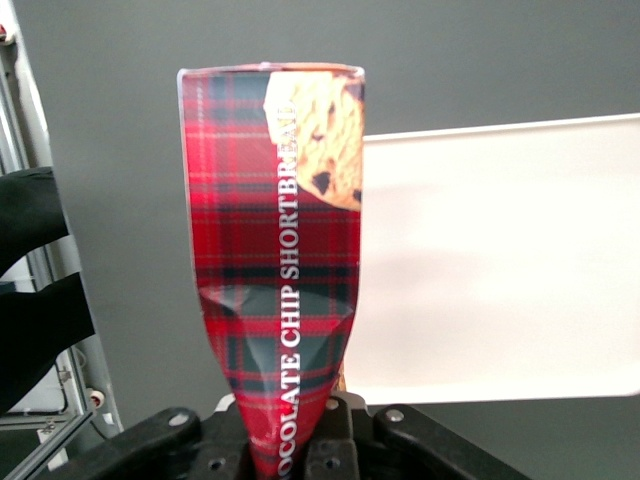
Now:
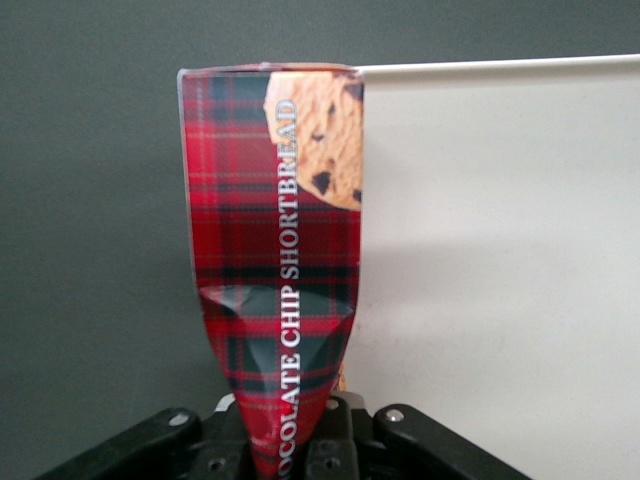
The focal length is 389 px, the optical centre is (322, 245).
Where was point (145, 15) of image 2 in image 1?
hidden
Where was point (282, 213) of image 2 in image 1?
moved
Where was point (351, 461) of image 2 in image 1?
on the gripper
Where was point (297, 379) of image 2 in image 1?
moved
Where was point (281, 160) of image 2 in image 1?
moved
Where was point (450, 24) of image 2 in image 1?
hidden
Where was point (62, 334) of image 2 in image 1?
[163, 284]
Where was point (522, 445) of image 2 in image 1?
[413, 342]
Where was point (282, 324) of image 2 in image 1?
moved
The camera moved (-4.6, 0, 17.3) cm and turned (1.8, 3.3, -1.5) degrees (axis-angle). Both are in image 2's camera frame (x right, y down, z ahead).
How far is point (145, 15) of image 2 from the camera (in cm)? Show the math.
In image 1: hidden, so can't triangulate
Depth ≈ 17.5 cm
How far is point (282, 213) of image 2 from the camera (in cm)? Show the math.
In image 1: it moved, so can't triangulate
Depth ≈ 8.9 cm
